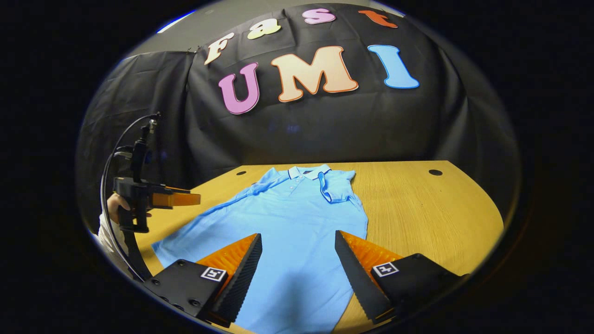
[request] What's the distance from my viewpoint to the spot at <299, 105>? Tell me briefly.
[reply] Around 59.3 centimetres.
[request] Estimate, in the real 3D scene, the distance from the spot at <400, 231> to the spot at <223, 155>. Tell me briefly.
[reply] 94.3 centimetres
[request] Distance from the spot at <292, 281> to the spot at <299, 105>? Tell me briefly.
[reply] Somewhere around 66.4 centimetres.
[request] In this image, which is closer: the spot at <240, 87> or the spot at <292, 281>? Answer in a sentence.
[reply] That would be the spot at <292, 281>.
[request] Distance of the spot at <240, 87> relative to the spot at <353, 75>? Tell me briefly.
[reply] Straight line: 55.7 centimetres.
[request] How far away from the viewer does the spot at <400, 231> sit? Answer in a sentence.
[reply] It's roughly 19.4 centimetres from the lens.
[request] I'd like to know which is nearer the camera: the spot at <223, 155> or the spot at <353, 75>. Answer in a sentence.
[reply] The spot at <353, 75> is closest.
